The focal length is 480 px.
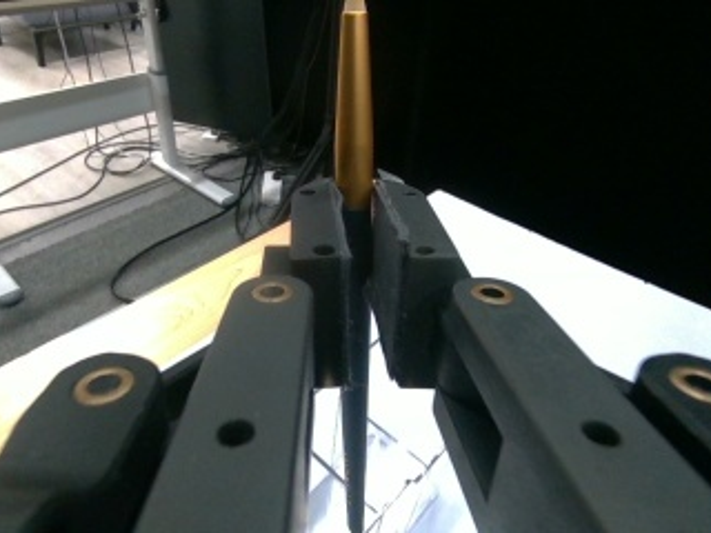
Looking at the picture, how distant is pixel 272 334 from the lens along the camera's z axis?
67 mm

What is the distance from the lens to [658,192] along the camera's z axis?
40.87 inches

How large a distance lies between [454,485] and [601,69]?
997mm

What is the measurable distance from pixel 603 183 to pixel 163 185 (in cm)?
150.2

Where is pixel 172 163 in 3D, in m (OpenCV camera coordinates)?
(-0.726, -0.408, 1.862)

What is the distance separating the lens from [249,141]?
1.881 metres

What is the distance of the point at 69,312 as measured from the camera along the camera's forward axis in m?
1.269

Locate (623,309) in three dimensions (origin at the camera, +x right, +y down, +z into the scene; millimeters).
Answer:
(252, 41, 469)

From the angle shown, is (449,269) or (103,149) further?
(103,149)

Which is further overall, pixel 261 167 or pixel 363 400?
pixel 261 167

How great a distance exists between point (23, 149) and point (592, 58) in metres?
2.120

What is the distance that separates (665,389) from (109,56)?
129.48 inches

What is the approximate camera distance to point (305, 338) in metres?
0.067

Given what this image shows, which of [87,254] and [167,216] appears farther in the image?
[167,216]

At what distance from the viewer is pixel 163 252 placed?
1.517m

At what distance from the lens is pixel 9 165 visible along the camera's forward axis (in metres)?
1.848

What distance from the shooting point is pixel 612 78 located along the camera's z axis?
101.2 centimetres

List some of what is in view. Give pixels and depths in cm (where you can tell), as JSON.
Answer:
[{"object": "clear organiser", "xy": [387, 476]}, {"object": "pen", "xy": [352, 123], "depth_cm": 10.6}]
